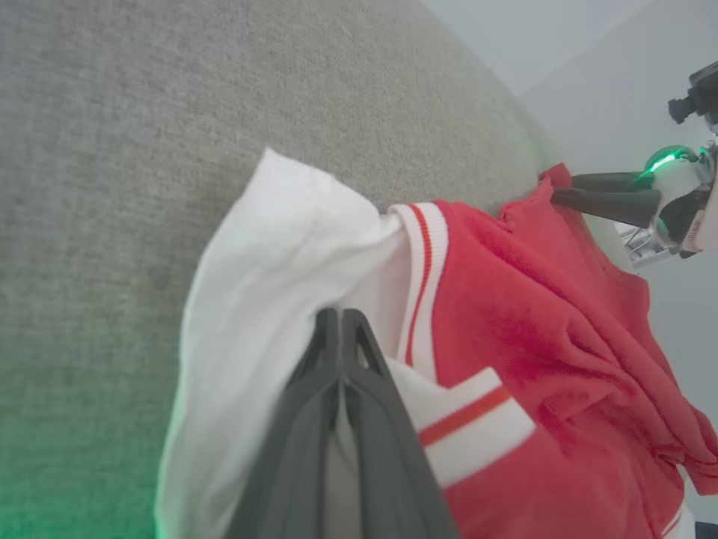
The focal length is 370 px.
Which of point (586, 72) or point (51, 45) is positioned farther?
point (586, 72)

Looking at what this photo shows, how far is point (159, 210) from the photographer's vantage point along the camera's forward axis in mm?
79

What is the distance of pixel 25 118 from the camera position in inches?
2.63

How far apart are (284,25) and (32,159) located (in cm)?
9.7

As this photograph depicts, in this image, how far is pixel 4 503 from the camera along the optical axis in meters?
0.05

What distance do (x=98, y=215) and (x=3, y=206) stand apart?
0.01m

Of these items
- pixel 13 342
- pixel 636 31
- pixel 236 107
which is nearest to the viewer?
pixel 13 342

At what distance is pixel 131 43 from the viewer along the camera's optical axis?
0.278ft

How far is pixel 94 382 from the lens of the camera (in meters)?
0.07

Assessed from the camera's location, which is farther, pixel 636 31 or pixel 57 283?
pixel 636 31

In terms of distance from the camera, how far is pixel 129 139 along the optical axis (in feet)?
0.26

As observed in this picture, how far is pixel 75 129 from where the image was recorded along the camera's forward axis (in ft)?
0.24

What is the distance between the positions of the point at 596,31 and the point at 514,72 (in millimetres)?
120

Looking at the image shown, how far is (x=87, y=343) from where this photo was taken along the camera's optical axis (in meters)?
0.07

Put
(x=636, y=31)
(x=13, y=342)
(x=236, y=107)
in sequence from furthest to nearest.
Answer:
(x=636, y=31)
(x=236, y=107)
(x=13, y=342)

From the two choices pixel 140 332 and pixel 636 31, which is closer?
pixel 140 332

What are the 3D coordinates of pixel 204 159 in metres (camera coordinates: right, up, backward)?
(-0.039, 0.028, -0.089)

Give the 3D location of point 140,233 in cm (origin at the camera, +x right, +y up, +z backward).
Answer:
(-4.7, 0.8, -7.6)

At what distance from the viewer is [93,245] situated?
6.9 cm

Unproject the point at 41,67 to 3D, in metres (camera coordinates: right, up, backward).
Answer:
(-0.067, 0.043, -0.071)
